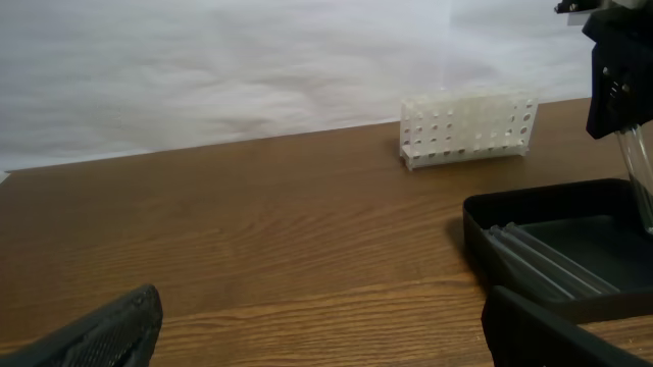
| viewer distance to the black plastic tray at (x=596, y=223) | 34.3 cm |
